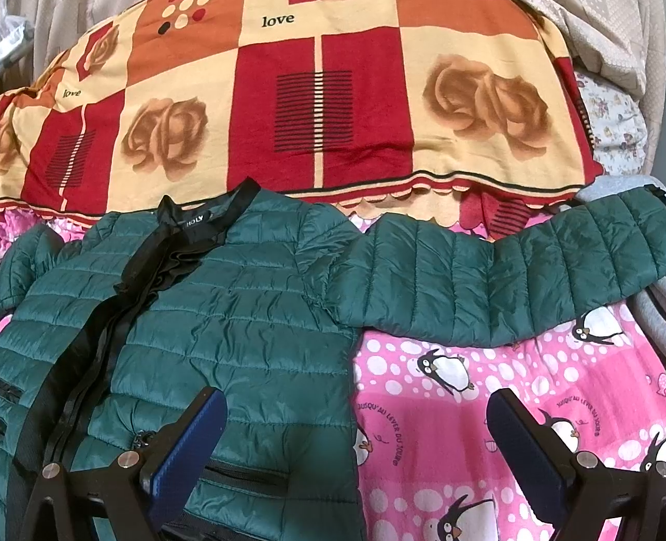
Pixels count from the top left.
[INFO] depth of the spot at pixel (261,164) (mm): 450
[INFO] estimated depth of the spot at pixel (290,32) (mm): 420
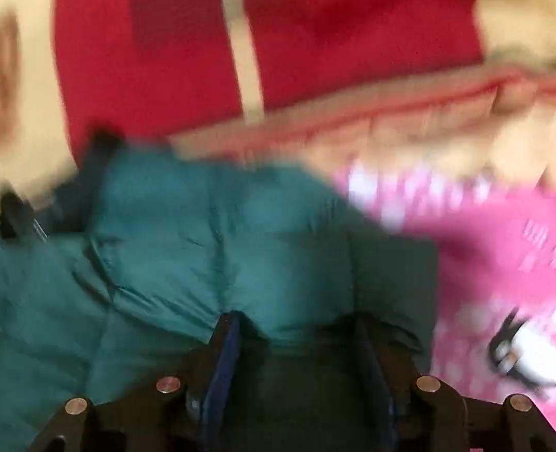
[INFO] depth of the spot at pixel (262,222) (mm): 145
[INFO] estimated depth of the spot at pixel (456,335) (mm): 132
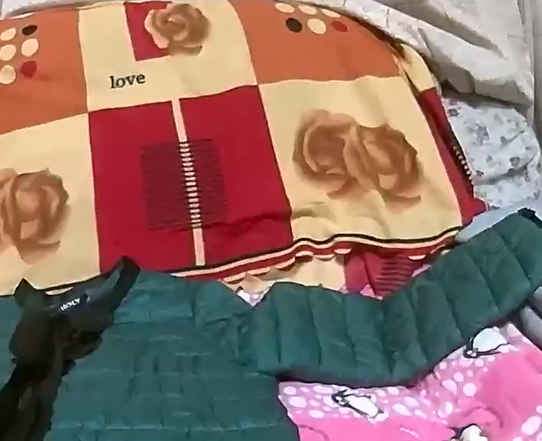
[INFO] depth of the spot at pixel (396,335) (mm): 534
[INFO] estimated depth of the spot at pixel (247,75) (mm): 750
